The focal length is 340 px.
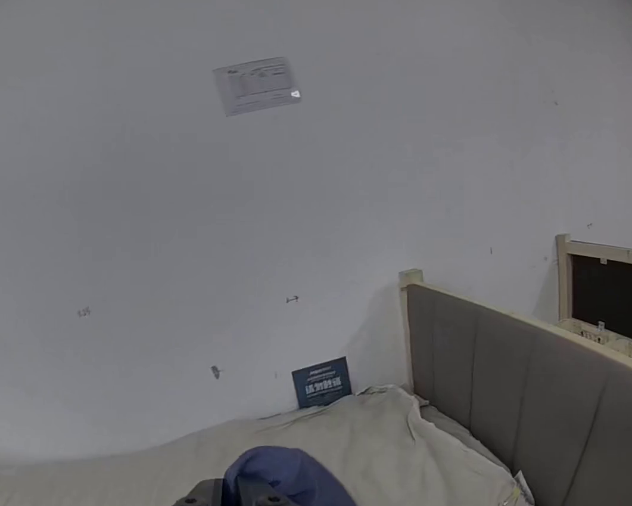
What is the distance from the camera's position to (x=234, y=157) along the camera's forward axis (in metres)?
0.937

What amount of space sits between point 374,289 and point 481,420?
0.524m

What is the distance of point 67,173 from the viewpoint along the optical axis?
80.7cm

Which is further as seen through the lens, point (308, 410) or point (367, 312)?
point (367, 312)

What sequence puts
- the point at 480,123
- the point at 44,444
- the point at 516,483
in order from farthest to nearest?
1. the point at 480,123
2. the point at 44,444
3. the point at 516,483

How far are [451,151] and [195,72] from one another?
0.841 m

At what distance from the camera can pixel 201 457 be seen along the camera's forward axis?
0.751 metres

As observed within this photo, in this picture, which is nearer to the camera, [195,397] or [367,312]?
[195,397]

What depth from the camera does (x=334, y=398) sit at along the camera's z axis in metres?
1.026

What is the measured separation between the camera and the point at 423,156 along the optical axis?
1086 mm

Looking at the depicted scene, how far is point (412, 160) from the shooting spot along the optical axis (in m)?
1.076

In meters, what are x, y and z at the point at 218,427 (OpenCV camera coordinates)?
(-0.287, 0.531, 0.910)

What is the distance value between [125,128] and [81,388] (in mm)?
822

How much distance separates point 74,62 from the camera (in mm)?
796

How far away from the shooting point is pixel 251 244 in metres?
0.953

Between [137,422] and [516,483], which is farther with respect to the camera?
[137,422]

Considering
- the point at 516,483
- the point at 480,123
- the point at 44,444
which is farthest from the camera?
the point at 480,123

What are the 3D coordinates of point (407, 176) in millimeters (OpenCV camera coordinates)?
(294, -249, 1072)

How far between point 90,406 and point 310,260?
0.843 m

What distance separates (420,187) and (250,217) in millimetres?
553

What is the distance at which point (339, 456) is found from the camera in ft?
2.244

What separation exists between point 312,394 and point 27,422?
1.016 meters

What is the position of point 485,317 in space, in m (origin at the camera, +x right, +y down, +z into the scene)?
(0.341, 0.108, 0.626)
